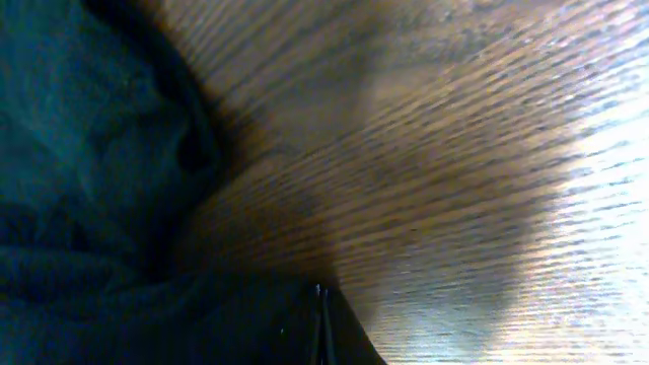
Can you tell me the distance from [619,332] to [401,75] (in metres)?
0.064

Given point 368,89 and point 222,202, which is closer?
point 368,89

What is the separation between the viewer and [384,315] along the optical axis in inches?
3.53

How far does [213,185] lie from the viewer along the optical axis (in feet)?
0.338

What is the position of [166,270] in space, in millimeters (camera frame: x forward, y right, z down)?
(141, -67, 38)

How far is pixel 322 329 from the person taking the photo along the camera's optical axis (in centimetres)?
7.1

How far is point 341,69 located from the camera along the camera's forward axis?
0.067 m

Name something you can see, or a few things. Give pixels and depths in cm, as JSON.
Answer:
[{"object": "table", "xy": [426, 152], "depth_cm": 6.6}]

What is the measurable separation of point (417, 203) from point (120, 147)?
0.324ft

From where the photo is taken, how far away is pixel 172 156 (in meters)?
0.099

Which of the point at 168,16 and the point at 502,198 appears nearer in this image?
the point at 502,198

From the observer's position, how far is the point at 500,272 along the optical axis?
2.70 inches

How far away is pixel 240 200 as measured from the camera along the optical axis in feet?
0.324

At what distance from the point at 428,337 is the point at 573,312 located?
3.4 centimetres

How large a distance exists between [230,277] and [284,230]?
4.0 centimetres

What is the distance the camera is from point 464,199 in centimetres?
6.6

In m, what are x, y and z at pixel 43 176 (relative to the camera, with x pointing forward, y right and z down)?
(0.153, -0.130, -0.002)

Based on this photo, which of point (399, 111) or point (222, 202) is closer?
point (399, 111)
